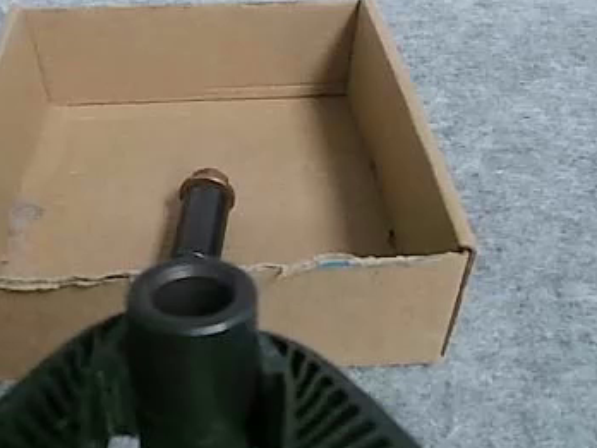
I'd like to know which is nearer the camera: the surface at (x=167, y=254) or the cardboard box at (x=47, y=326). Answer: cardboard box at (x=47, y=326)
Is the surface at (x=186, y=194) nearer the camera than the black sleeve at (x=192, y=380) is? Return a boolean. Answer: false
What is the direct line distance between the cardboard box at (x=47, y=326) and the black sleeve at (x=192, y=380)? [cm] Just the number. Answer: 12.3
